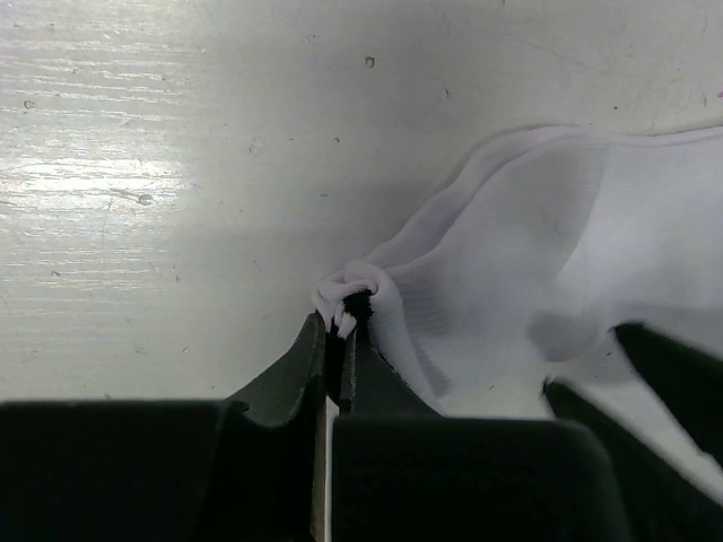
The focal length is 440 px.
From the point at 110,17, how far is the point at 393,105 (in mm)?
75

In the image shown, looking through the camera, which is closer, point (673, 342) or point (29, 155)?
point (29, 155)

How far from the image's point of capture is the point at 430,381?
184 mm

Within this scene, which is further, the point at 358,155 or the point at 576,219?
the point at 576,219

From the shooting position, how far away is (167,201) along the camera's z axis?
0.129m

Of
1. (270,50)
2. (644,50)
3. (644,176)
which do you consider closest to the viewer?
(270,50)

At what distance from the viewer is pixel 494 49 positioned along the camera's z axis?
0.127m

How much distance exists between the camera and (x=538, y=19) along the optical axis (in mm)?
125

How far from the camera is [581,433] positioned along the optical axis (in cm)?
3.3

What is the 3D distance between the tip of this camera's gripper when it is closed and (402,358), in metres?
0.034

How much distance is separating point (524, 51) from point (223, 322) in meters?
0.128

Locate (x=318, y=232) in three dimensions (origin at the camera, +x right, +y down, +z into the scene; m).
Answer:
(-0.014, -0.014, 0.143)

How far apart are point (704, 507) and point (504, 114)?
4.79 inches

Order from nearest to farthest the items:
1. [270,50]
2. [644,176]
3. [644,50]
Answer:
[270,50] → [644,50] → [644,176]

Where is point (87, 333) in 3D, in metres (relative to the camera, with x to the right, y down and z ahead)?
(-0.090, 0.020, 0.144)

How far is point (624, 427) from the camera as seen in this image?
0.133 meters

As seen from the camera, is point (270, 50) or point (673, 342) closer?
point (270, 50)

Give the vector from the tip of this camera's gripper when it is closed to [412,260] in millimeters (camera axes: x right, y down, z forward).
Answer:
(24, -22, 4)

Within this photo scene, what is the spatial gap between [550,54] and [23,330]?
18.4 cm

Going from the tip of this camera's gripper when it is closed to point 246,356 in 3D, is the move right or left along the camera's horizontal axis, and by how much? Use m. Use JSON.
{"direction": "left", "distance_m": 0.035}

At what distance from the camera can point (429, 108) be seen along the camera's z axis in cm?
13.1

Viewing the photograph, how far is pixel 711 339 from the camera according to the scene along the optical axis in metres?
0.208

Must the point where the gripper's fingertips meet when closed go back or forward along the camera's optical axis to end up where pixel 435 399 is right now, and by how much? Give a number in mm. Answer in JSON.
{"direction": "forward", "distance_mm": 42}

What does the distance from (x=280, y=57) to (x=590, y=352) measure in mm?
180

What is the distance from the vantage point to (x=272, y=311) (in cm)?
15.4

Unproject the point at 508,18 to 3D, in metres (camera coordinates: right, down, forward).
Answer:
(0.042, -0.072, 0.124)

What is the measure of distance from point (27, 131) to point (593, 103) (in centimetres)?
16.5
